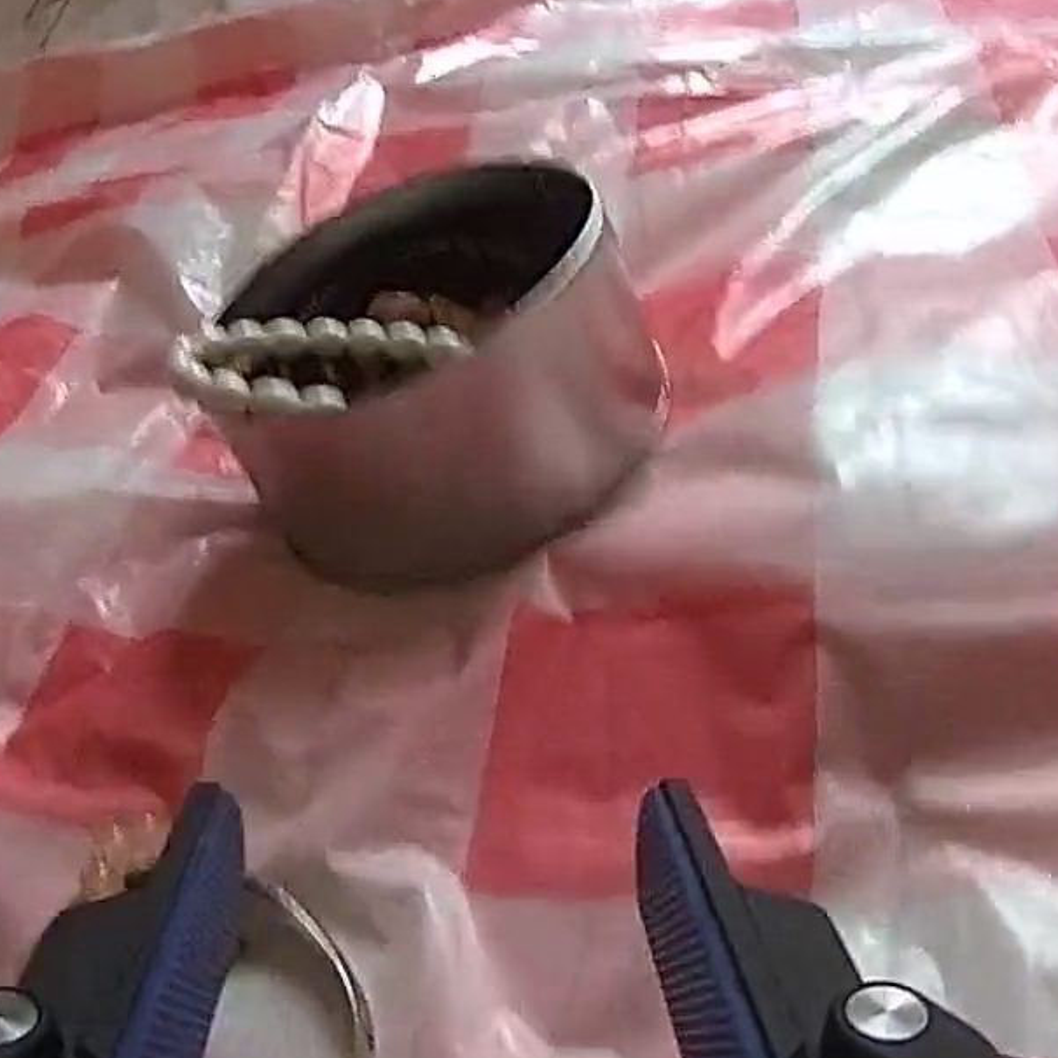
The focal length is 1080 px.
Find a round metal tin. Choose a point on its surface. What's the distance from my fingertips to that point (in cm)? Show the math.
Where the fingertips would meet: at (451, 846), depth ≈ 12.9 cm
Round metal tin: at (488, 446), depth ≈ 20.6 cm
Ahead = object depth - fingertip depth = 20.6 - 12.9 = 7.7 cm
Right of the fingertips ≈ 0.8 cm
Down from the fingertips ≈ -5.6 cm
Distance = √(ahead² + right² + down²) = √(7.7² + 0.8² + (-5.6)²) = 9.6 cm
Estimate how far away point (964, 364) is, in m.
0.197
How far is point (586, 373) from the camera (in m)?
0.209
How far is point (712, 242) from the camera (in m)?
0.265
